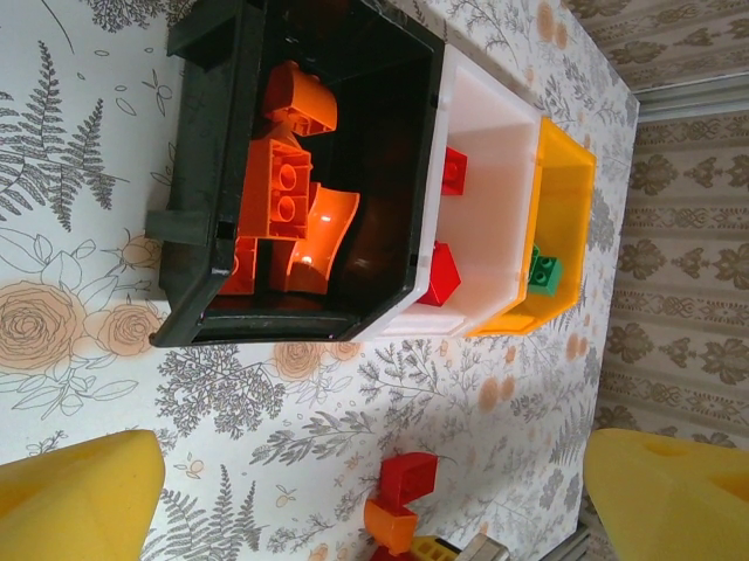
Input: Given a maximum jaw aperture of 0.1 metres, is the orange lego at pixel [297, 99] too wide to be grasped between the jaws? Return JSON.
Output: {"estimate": false}
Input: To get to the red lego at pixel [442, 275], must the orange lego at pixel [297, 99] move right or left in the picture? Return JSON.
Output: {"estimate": "right"}
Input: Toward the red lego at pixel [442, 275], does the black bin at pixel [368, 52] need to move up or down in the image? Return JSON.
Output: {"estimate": "down"}
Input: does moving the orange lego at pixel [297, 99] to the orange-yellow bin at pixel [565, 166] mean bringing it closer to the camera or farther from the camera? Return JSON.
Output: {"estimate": "farther"}
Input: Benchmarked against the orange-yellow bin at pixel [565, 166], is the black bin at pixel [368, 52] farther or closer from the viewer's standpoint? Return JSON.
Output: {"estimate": "closer"}
